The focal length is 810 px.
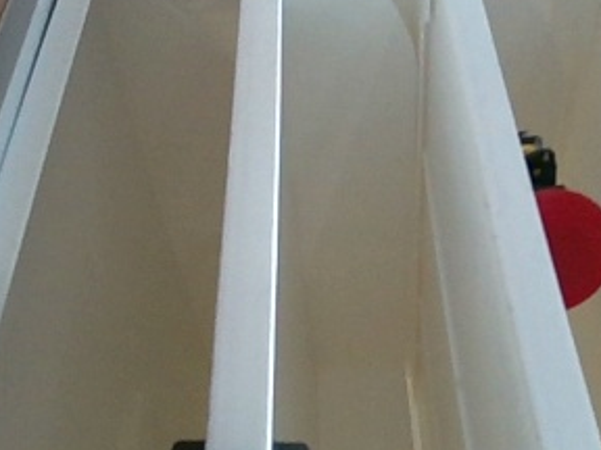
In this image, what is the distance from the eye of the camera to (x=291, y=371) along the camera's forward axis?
344 mm

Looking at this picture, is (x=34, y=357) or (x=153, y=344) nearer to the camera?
(x=34, y=357)

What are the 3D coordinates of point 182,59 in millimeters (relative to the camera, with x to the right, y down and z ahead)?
(-48, -68, 329)

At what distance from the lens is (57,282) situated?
0.247 m

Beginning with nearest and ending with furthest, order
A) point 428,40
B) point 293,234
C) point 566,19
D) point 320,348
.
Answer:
point 428,40 → point 566,19 → point 293,234 → point 320,348

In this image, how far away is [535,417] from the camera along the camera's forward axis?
16.7 centimetres

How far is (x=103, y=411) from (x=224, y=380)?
138 mm

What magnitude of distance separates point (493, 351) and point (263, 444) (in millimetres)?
73

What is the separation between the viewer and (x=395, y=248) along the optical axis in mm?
367

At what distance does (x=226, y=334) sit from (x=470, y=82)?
0.112 metres

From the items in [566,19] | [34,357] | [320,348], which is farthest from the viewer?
[320,348]

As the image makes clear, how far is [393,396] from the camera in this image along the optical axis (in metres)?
0.418

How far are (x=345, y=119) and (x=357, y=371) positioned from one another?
0.522 feet

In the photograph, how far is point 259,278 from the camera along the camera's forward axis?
177 mm

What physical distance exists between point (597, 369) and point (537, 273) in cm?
15.7

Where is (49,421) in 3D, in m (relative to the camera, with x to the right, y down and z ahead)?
(-0.074, 0.058, 0.236)

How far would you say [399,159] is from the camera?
334mm

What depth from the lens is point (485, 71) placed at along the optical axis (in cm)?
23.7

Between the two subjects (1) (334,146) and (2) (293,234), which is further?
(2) (293,234)

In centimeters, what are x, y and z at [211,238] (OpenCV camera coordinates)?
(-4.4, 0.7, 39.7)

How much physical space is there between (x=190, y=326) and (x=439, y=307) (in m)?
0.158

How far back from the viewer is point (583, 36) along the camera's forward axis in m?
0.325

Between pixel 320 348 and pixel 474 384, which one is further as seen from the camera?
pixel 320 348
